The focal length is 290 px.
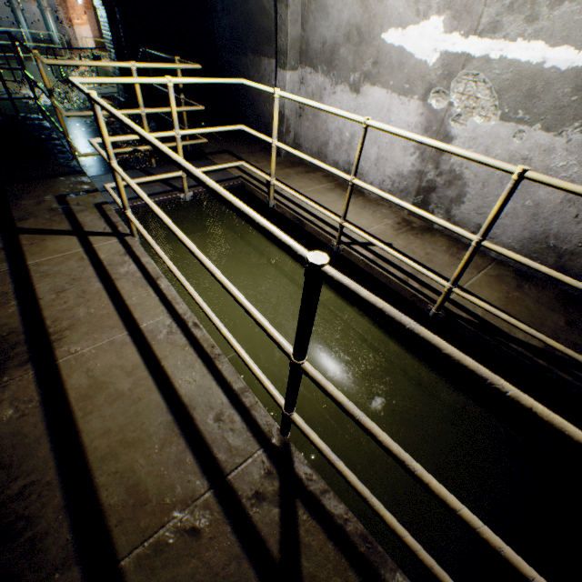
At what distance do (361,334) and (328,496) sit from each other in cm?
216

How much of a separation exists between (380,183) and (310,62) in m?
2.07

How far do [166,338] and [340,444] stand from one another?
1785mm

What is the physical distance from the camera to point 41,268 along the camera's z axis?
253 centimetres

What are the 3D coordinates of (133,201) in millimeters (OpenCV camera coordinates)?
(-1950, -1107, 3596)

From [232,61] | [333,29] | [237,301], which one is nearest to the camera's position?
[237,301]

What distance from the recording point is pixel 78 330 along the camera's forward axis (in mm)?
2094

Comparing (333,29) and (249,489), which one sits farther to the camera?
(333,29)

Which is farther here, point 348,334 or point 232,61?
point 232,61

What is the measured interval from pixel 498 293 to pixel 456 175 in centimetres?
145

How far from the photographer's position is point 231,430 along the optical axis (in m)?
1.68

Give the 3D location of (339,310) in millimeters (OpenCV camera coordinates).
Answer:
(624, 251, 3730)

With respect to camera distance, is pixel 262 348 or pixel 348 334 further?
pixel 348 334

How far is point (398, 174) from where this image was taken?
3904mm

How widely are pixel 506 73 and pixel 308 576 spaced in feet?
13.3

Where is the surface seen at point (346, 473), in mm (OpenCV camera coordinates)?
(255, 832, 1328)

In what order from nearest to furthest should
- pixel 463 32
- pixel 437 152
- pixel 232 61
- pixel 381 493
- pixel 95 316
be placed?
1. pixel 95 316
2. pixel 381 493
3. pixel 463 32
4. pixel 437 152
5. pixel 232 61

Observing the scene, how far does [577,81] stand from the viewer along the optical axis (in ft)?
7.84

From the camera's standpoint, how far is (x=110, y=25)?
7.93 meters

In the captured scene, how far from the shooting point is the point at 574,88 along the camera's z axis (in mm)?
2420

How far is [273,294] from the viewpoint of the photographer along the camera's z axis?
4.02 metres

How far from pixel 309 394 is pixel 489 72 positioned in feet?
11.8

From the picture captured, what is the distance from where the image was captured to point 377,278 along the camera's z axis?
3059 mm
